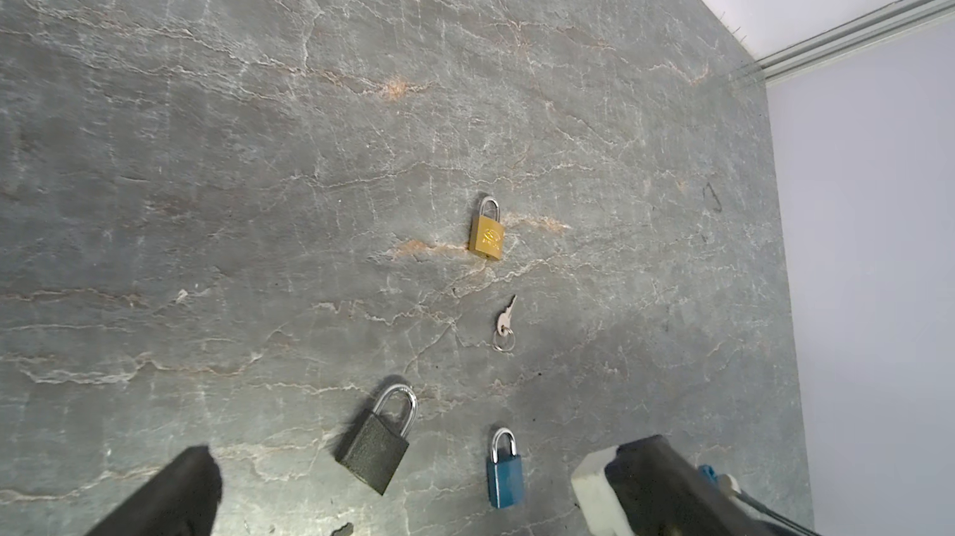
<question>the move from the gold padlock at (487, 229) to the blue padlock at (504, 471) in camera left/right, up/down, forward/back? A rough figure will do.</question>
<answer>1 centimeter to the right, 15 centimeters down and 2 centimeters back</answer>
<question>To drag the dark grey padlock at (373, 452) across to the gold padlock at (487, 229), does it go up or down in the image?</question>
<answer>up</answer>
